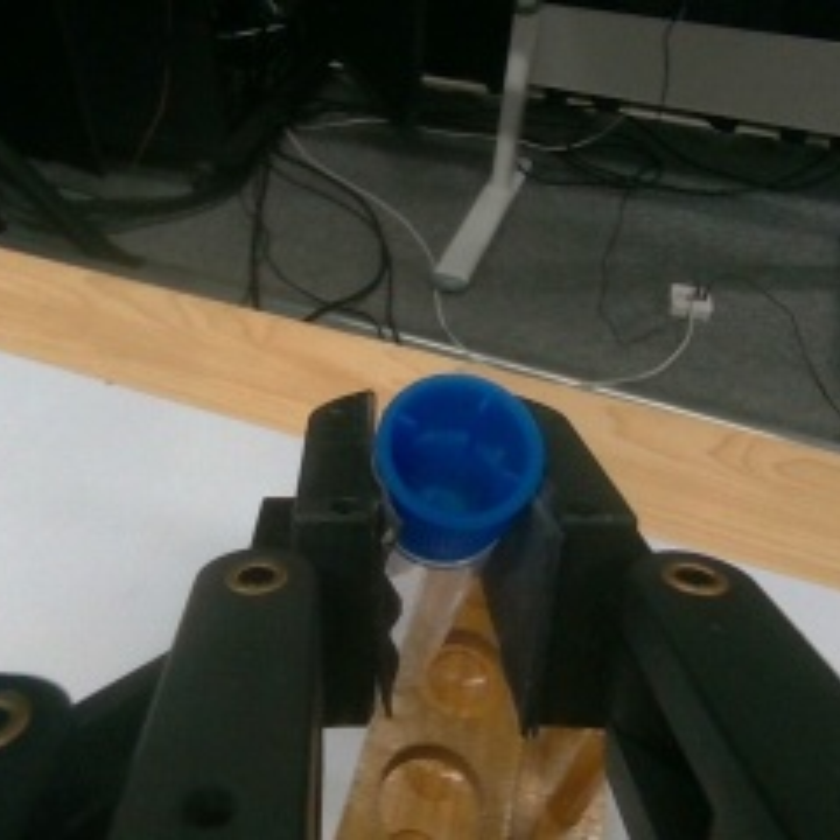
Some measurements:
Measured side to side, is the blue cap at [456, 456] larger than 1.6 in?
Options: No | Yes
No
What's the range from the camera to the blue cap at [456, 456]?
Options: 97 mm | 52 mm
97 mm
